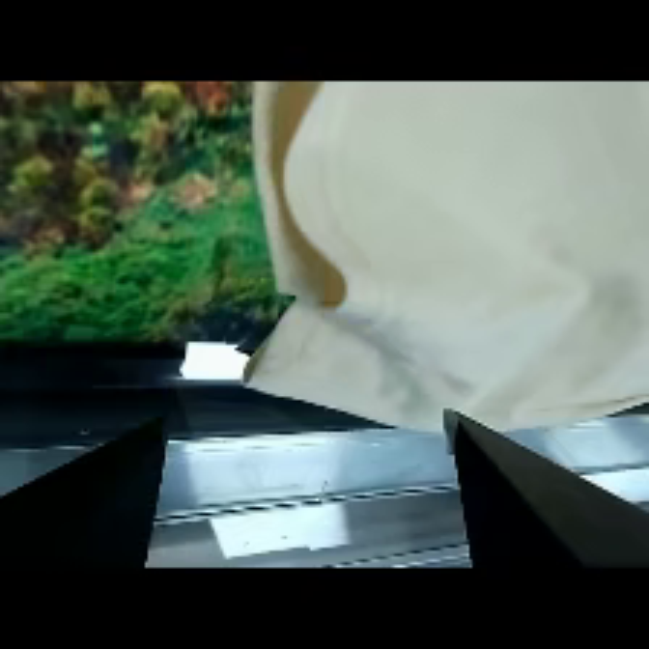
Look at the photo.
Let me know how far beyond the spot at pixel (111, 285) the spot at pixel (175, 508) sits along the viewing direction. Answer in centimeters. Tell me briefly.
=> by 4.1 centimetres
How far from the camera would you say the spot at pixel (207, 543) is? Answer in centimeters. Tell me briefly.
=> The camera is 27.6 centimetres from the spot at pixel (207, 543).
Relative to the camera, is the spot at pixel (296, 450) nearer than the spot at pixel (270, 146)?
=> no
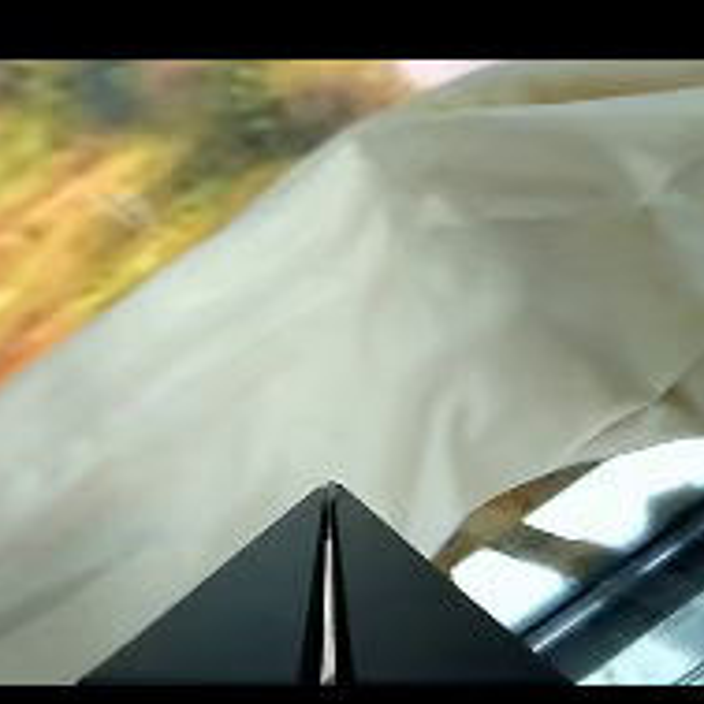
How far from the camera would you say the spot at pixel (87, 232) is? Answer in centimeters. Tell me briefly.
=> The camera is 28.1 centimetres from the spot at pixel (87, 232).
